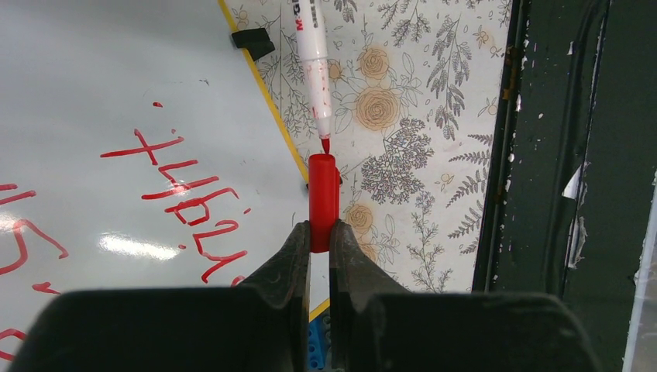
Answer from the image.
> Looking at this photo, what's the depth of the red cap located at column 323, row 186 in centimeters? Format: JSON
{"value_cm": 13.3}
> The red cap located at column 323, row 186, length end to end in centimeters? Format: JSON
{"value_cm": 3.9}
> How wide is the red cap located at column 323, row 186 where the fingers would close on it in centimeters? Format: JSON
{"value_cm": 1.2}
